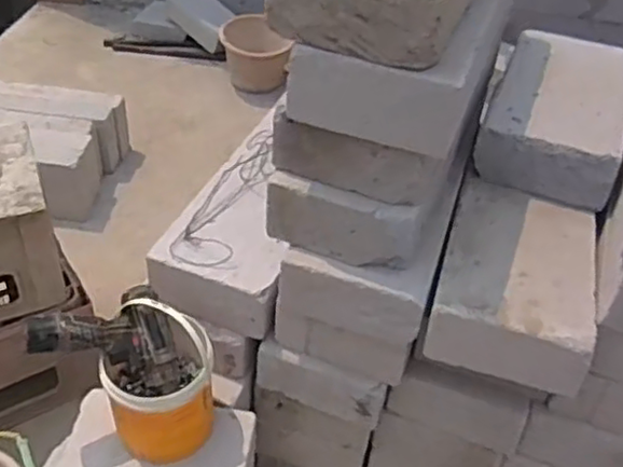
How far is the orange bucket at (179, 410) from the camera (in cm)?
102.1
